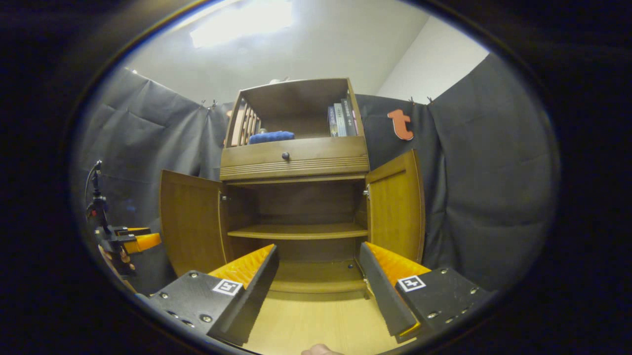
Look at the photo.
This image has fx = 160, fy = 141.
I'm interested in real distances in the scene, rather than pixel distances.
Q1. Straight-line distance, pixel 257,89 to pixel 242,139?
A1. 0.346m

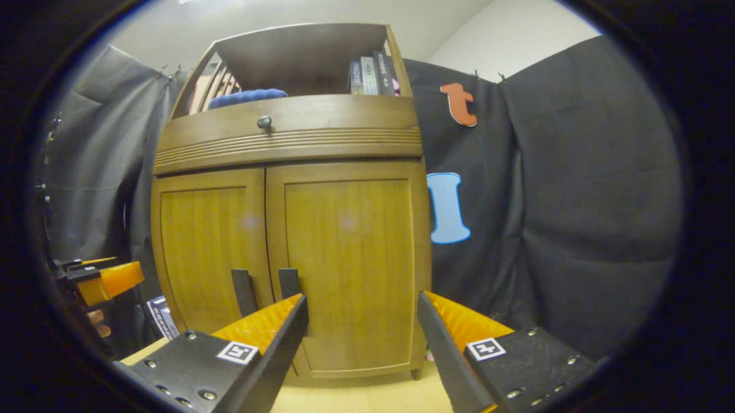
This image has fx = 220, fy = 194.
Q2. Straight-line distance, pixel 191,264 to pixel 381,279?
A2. 0.366m

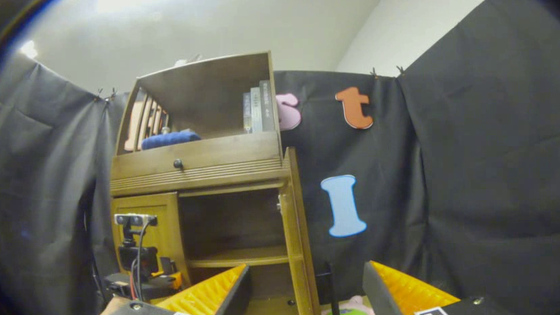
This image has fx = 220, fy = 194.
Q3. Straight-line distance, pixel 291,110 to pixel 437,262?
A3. 1.222m

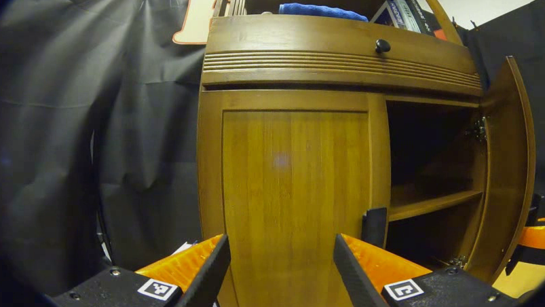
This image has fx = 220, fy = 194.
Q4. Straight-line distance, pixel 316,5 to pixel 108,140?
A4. 0.846m

